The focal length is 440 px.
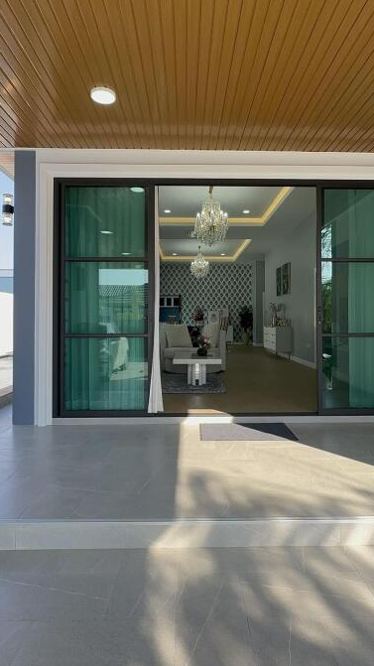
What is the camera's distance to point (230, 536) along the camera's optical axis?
235 centimetres

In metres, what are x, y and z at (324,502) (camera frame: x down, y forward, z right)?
(0.96, 2.54, 0.78)

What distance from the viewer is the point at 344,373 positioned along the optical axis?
14.6 feet

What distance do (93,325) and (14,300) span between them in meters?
0.79

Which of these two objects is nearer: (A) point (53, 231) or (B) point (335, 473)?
(B) point (335, 473)

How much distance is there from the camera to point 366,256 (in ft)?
14.7

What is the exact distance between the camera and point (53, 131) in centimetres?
383

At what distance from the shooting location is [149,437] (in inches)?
155

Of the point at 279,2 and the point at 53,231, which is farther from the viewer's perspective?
the point at 53,231

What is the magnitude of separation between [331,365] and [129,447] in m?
2.17

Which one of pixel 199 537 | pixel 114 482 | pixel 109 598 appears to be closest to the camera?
pixel 109 598

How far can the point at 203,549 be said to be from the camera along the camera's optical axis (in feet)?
7.68

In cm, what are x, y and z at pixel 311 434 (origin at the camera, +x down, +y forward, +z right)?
(89, 396, 111)

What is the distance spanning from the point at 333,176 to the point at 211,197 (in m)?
3.48

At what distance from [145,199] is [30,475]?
278 cm

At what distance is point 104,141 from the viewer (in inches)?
161

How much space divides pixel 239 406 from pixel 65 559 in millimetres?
2935

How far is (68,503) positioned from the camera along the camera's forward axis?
8.50 ft

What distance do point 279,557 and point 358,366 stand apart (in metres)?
2.66

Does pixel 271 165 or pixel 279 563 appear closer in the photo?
pixel 279 563

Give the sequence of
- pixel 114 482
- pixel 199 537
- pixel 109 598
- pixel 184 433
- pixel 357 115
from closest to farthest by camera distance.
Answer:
pixel 109 598
pixel 199 537
pixel 114 482
pixel 357 115
pixel 184 433

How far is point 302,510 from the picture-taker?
245 cm

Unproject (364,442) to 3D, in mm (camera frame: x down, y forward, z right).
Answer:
(896, 3673, 1468)
